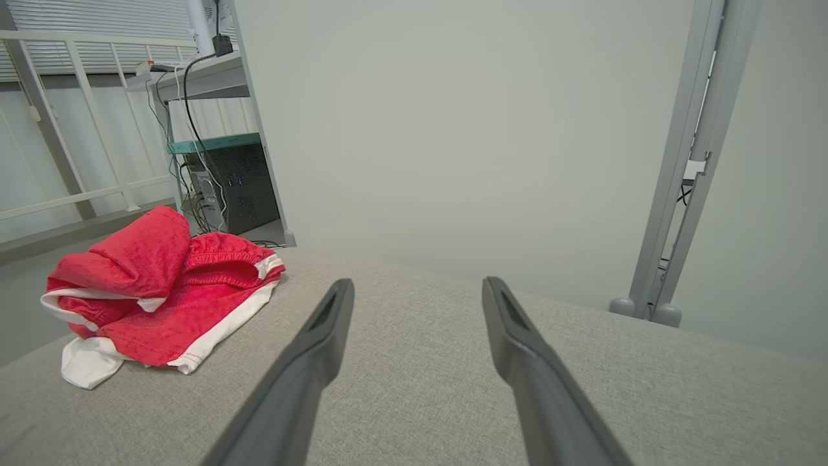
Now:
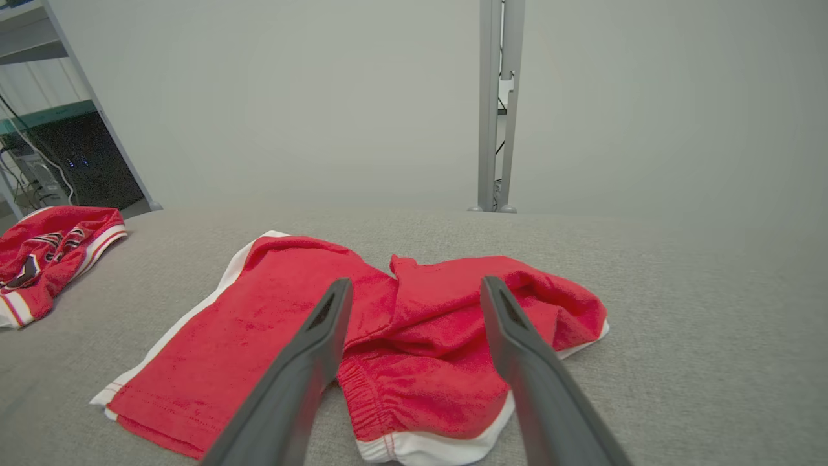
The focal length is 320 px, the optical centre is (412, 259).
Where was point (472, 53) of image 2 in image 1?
[658, 125]
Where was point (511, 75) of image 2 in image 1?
[705, 157]
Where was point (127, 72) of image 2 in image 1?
[293, 117]
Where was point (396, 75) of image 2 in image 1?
[555, 141]
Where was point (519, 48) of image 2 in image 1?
[723, 123]
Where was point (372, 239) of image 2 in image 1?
hidden
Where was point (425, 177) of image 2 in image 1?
[566, 253]
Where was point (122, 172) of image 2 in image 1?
[266, 195]
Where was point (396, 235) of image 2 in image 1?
[564, 347]
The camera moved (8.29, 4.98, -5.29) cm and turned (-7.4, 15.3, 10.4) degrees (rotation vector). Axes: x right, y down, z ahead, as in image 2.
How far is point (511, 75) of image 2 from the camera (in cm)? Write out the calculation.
Same point in image 1: (705, 157)
Lens distortion: too large to triangulate
Depth by eye ≈ 57.1 cm
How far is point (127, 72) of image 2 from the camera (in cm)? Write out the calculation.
Same point in image 1: (293, 117)
Lens distortion: too large to triangulate
Depth by eye ≈ 73.5 cm
